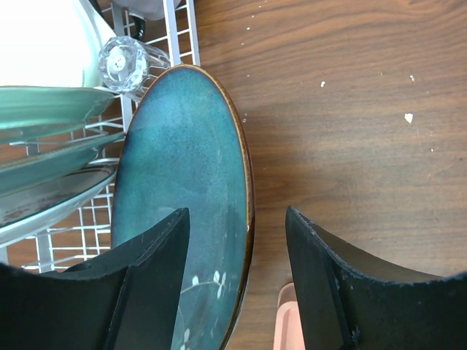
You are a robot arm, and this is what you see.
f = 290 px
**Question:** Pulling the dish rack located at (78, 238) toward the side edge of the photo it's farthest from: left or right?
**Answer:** right

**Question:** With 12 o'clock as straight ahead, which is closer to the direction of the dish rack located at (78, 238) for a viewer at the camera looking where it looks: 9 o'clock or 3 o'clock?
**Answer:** 9 o'clock

